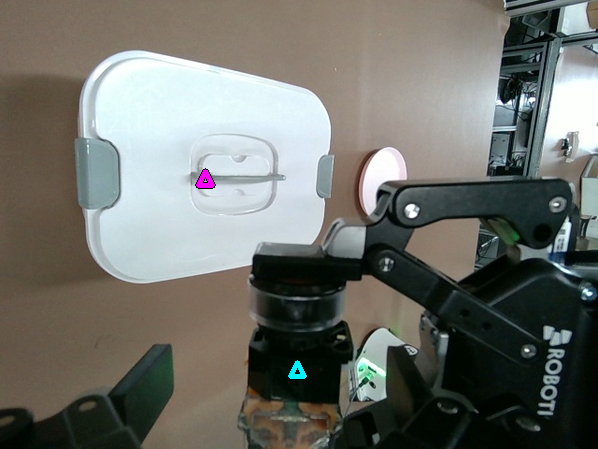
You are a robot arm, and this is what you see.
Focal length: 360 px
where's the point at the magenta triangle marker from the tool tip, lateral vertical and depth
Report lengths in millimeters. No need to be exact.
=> Left by 93 mm, up by 96 mm, forward by 233 mm.
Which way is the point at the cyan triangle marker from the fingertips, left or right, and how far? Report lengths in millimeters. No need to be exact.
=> Right by 9 mm.
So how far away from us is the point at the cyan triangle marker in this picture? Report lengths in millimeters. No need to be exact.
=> 154 mm.
